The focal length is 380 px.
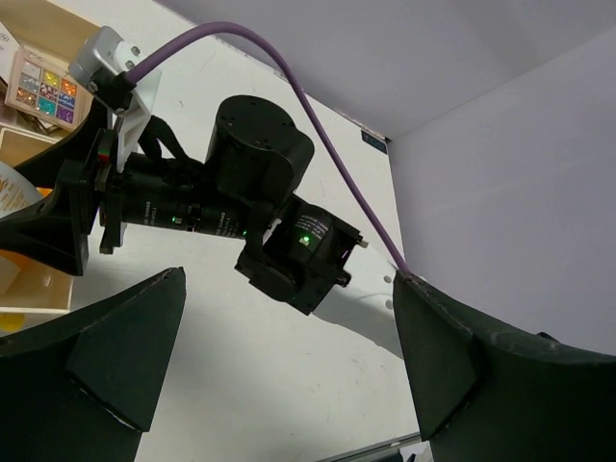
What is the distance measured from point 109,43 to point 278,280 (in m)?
0.189

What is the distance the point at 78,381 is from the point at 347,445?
0.636 m

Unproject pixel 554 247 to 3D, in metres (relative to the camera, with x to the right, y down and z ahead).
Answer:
(0.502, 0.026, 0.738)

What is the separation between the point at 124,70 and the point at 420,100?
32.56 inches

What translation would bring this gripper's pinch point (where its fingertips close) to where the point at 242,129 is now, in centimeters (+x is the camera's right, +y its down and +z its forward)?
(-3.2, -8.4, 9.2)

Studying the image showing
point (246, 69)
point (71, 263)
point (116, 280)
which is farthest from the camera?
point (246, 69)

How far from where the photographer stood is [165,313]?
129 mm

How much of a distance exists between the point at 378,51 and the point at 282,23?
20.6 centimetres

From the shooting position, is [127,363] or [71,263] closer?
[127,363]

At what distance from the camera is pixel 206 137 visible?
59.6cm

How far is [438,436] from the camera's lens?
100 mm

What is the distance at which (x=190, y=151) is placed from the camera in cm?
56.6

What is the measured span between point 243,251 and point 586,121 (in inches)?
31.09

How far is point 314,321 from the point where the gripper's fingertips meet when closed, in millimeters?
512

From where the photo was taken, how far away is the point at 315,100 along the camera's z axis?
0.838 m

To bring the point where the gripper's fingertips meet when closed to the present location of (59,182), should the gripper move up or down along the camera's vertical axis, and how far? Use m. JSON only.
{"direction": "up", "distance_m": 0.048}

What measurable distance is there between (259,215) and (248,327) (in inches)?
12.52

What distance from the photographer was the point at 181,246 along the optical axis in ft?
1.682

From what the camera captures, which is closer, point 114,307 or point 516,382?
point 516,382

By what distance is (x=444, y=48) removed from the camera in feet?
2.495

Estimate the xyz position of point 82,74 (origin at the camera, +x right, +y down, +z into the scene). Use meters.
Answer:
(-0.125, -0.092, 0.214)

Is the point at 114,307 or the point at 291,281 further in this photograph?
the point at 291,281

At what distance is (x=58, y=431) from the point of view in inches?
2.92

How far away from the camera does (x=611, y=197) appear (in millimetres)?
687

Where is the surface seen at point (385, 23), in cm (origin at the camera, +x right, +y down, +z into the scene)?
(15.8, -39.2, 69.6)

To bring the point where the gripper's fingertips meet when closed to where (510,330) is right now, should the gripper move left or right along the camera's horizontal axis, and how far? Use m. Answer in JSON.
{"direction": "right", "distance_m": 0.054}

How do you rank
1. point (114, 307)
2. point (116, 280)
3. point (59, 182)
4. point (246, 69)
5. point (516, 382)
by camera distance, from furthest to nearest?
point (246, 69) > point (116, 280) > point (59, 182) > point (114, 307) > point (516, 382)
